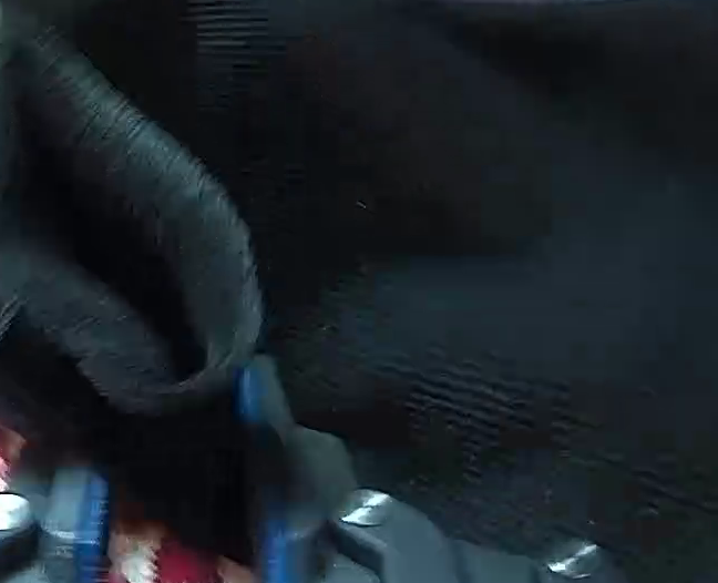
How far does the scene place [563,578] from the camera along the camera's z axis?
7.9 centimetres

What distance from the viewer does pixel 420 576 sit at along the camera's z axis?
2.97 inches

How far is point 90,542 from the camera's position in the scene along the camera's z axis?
80mm

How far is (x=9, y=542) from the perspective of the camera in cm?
7.4

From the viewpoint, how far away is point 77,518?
0.084 metres

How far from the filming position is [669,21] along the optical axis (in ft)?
0.477

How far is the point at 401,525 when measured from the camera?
0.084m
